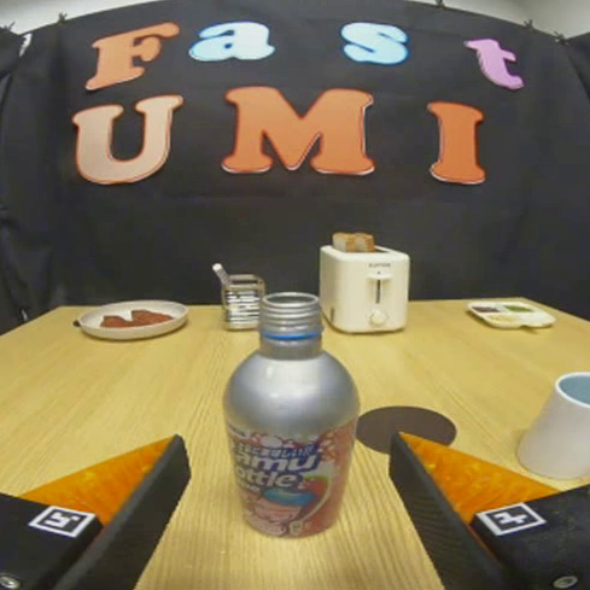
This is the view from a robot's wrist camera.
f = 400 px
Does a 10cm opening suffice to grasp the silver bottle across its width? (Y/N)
Y.
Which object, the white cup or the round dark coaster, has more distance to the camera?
The round dark coaster.
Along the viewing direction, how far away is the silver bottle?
17.1cm.
